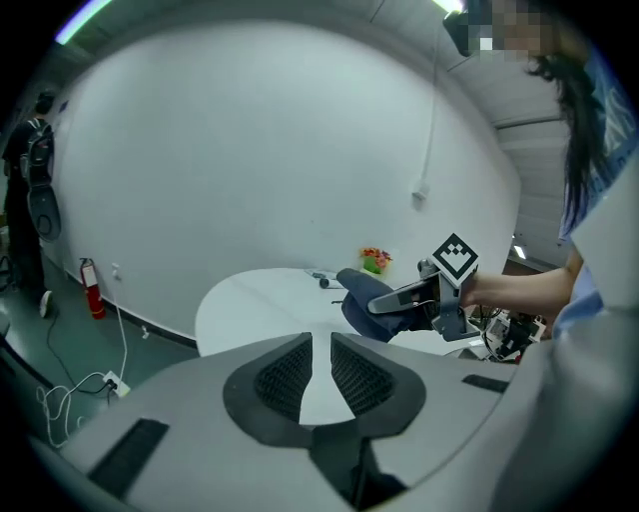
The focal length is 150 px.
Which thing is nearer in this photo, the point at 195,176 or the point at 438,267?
the point at 438,267

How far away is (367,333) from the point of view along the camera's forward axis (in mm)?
250

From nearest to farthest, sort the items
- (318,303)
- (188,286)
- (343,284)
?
(343,284) < (318,303) < (188,286)

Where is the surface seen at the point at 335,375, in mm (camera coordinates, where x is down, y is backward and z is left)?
(88, -96, -11)

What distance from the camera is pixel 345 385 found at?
84 mm

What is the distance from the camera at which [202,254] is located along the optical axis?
0.627m

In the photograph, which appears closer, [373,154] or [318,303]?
[318,303]

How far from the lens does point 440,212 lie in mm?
791

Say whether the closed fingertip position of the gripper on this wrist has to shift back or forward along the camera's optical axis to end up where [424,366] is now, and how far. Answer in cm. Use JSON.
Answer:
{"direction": "back", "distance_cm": 5.4}

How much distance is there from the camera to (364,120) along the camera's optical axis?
1.886 ft

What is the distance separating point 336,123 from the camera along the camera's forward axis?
56.4 cm

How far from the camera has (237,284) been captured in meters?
0.406

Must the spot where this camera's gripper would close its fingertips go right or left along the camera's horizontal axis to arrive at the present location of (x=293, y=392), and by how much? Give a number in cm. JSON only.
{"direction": "left", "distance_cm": 2.6}

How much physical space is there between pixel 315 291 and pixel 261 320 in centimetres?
24.0

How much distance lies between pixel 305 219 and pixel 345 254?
0.875 ft

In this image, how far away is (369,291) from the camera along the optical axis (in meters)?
0.261

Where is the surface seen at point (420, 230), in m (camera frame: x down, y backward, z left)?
(-0.166, -0.797, -0.592)

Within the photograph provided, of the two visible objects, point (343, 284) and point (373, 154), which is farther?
point (373, 154)

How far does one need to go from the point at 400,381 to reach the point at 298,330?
0.304m

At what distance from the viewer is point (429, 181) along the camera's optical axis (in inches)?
28.36

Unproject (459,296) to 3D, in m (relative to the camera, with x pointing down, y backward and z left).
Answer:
(0.051, -0.156, -0.185)

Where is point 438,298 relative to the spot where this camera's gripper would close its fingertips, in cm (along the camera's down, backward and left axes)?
(0.5, -7.5, -16.4)

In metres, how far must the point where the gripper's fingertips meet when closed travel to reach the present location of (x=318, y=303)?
0.352

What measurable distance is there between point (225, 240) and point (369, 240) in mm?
710

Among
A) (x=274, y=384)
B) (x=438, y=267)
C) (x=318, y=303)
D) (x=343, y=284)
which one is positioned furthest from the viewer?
(x=318, y=303)

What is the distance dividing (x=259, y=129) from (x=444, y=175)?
1.077 m

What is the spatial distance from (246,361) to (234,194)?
2.333 ft
